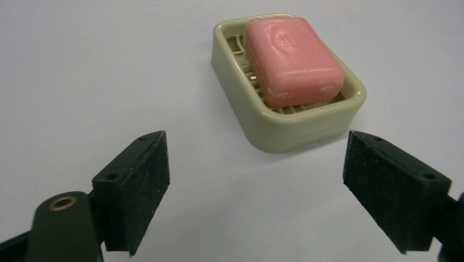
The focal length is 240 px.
The pink soap bar at (297, 68) is approximately 55 mm in width.
